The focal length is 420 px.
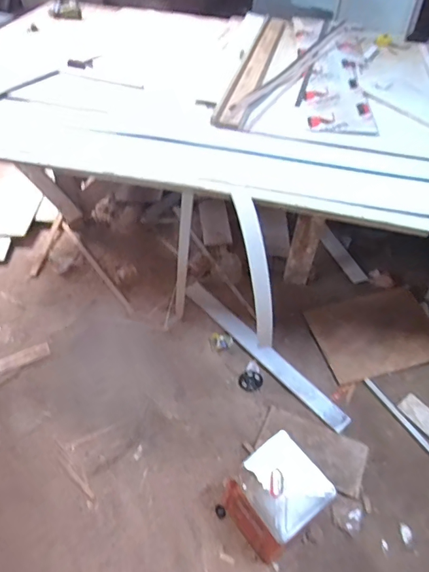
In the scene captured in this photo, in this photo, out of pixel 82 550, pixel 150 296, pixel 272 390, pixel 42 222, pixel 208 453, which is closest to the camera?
pixel 82 550

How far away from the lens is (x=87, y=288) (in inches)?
86.75

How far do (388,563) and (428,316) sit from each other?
116.4cm

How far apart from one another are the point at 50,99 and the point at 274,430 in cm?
169.3

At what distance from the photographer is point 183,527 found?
1.448 meters

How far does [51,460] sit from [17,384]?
0.446 meters

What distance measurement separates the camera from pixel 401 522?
4.835 feet

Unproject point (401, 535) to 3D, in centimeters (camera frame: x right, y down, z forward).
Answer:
(64.6, 86.3, 144.4)

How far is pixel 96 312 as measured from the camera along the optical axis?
84.25 inches

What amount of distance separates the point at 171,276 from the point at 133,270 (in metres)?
0.252

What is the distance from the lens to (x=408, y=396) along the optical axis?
177.3 centimetres

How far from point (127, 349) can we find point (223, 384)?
1.561ft

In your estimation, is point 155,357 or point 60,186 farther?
point 60,186

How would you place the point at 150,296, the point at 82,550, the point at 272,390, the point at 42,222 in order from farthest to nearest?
the point at 42,222
the point at 150,296
the point at 272,390
the point at 82,550

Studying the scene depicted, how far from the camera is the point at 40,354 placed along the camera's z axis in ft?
6.433

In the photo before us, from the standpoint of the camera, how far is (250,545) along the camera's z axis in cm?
141.1

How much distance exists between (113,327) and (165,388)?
405mm

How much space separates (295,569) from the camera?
4.466ft

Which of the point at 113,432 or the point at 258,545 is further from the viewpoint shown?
the point at 113,432

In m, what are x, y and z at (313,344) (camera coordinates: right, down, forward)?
(0.472, 0.279, 1.988)

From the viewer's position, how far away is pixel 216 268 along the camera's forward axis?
2.282m

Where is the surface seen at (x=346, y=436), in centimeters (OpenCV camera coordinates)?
(53.9, 61.1, 170.1)

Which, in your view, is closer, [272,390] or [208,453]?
[208,453]
